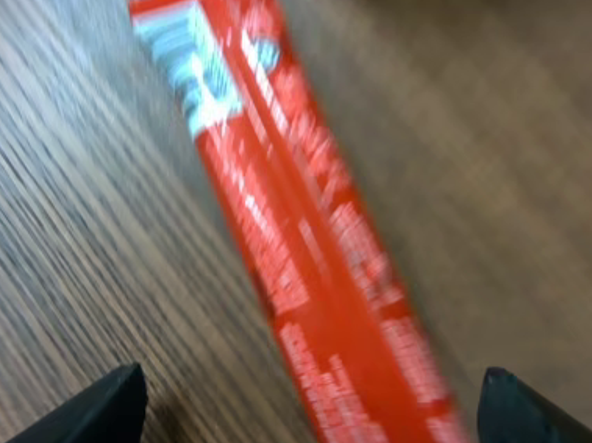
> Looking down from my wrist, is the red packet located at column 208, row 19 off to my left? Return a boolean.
True
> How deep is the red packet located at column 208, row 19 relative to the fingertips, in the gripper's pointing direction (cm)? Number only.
5.4
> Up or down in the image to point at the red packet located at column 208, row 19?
up
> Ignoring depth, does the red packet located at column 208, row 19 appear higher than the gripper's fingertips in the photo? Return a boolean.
True
